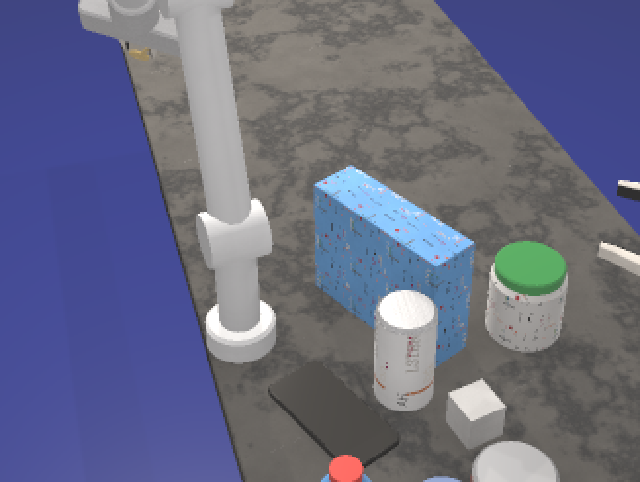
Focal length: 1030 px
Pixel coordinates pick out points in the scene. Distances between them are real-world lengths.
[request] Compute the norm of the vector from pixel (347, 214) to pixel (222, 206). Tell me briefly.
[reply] I get 15.6 cm.
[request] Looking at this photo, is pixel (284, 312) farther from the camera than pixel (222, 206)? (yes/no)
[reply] yes
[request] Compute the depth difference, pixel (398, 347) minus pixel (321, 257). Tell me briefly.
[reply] Around -18.1 cm, I think.
